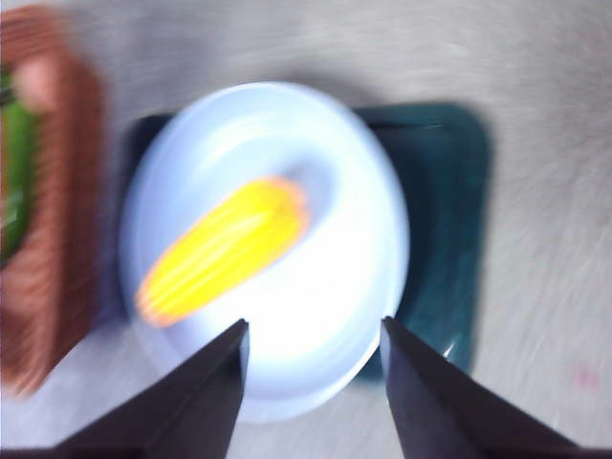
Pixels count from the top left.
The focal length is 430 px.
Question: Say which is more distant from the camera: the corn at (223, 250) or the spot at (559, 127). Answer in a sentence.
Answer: Measured from the camera, the farther of the corn at (223, 250) and the spot at (559, 127) is the corn at (223, 250).

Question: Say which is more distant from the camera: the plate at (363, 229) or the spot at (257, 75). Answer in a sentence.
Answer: Measured from the camera, the farther of the plate at (363, 229) and the spot at (257, 75) is the spot at (257, 75).

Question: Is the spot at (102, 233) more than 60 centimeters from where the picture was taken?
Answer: No

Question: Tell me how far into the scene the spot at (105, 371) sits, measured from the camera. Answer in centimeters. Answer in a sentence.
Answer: Relative to the camera, the spot at (105, 371) sits at a depth of 36 centimeters.

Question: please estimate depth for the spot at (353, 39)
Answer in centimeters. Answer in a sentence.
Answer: Looking through the camera, the spot at (353, 39) is about 26 centimeters away.

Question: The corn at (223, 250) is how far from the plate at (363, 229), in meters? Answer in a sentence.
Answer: The plate at (363, 229) and the corn at (223, 250) are 0.08 meters apart.

